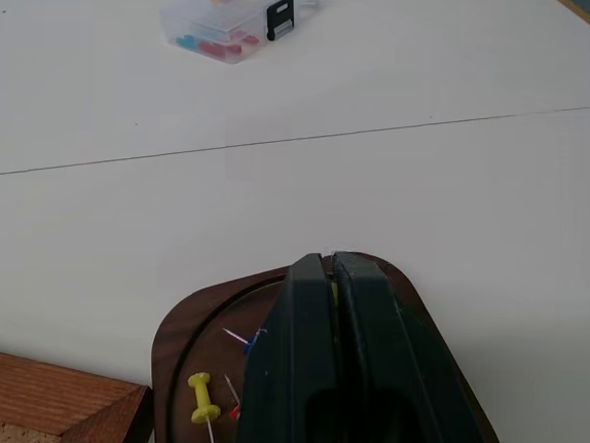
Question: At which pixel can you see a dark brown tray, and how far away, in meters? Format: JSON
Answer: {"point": [183, 333], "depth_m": 0.140}

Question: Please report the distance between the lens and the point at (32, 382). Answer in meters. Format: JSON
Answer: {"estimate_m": 0.130}

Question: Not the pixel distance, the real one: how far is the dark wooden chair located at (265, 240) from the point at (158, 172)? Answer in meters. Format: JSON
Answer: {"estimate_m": null}

